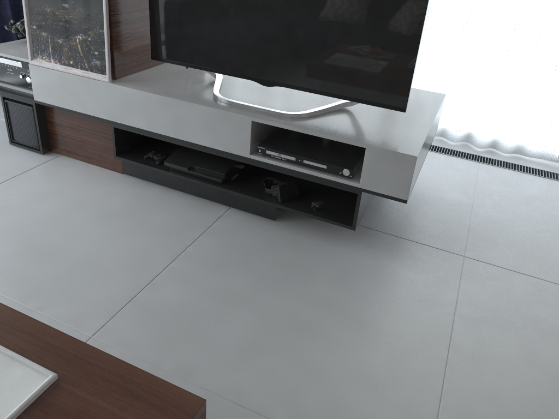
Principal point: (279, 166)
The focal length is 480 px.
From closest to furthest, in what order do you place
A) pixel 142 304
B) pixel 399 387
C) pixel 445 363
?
pixel 399 387 < pixel 445 363 < pixel 142 304

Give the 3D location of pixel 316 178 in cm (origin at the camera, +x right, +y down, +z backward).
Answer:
(15, 5, -197)

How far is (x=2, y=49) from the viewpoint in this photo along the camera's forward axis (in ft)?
8.50

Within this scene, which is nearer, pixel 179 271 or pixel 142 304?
pixel 142 304

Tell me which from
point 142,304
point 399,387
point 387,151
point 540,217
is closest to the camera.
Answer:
point 399,387

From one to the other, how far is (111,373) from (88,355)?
0.25 feet

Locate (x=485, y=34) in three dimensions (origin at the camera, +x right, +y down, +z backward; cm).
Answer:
(123, -79, -288)

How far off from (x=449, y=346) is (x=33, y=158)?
221cm

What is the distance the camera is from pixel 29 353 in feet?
3.47

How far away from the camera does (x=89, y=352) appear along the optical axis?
1071 millimetres

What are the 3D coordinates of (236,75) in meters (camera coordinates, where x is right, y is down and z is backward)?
(-0.19, -0.41, -2.17)

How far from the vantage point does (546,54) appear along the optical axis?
111 inches

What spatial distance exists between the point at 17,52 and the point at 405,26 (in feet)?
6.59

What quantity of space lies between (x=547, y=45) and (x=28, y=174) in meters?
2.95

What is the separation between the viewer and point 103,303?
168 centimetres

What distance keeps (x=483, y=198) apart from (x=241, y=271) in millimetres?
1431

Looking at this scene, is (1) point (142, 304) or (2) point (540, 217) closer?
(1) point (142, 304)

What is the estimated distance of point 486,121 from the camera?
10.0ft

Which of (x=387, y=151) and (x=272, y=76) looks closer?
(x=387, y=151)

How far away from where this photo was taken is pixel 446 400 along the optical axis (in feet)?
4.69

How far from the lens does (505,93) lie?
2981 mm

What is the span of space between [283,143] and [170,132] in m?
0.53

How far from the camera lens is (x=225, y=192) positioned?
2.27 meters
